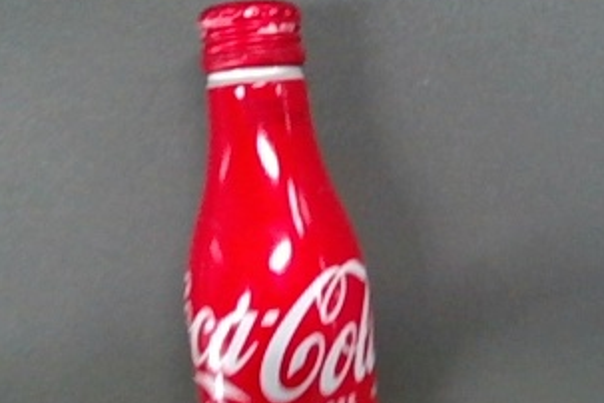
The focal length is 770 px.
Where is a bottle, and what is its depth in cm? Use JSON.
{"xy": [274, 284], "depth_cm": 19.6}
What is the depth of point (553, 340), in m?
0.245
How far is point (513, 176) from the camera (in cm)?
23.8
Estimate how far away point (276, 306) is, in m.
0.196
